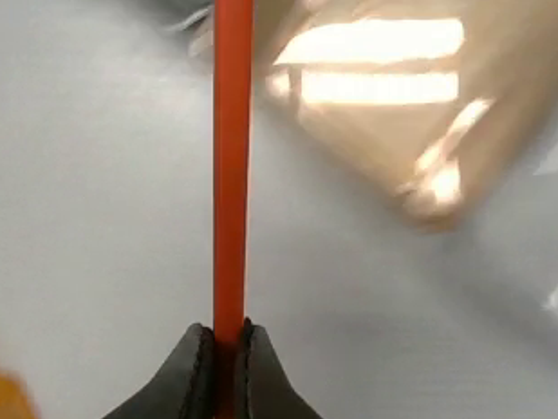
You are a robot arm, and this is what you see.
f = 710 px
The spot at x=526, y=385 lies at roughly 247 mm from the camera.
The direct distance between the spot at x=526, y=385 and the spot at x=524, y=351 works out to 12 mm.
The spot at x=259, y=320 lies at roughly 252 mm from the camera.
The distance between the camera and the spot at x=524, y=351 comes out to 247 mm.
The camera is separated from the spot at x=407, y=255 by 248 mm.
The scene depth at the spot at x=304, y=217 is 249 mm.
